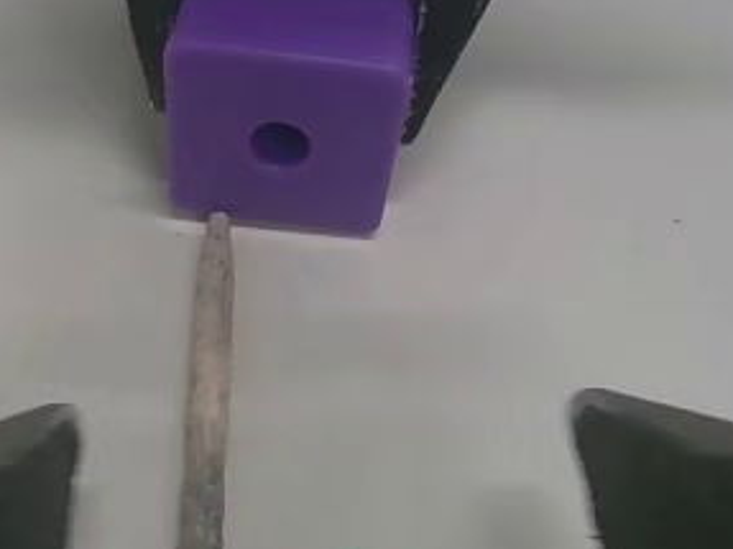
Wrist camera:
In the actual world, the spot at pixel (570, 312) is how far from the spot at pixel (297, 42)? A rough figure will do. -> 50 millimeters
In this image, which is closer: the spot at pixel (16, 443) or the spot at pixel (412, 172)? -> the spot at pixel (16, 443)
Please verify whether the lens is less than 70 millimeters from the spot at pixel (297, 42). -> nope
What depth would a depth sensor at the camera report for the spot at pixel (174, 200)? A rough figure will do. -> 133 millimeters
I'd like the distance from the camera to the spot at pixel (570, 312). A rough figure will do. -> 134 millimeters
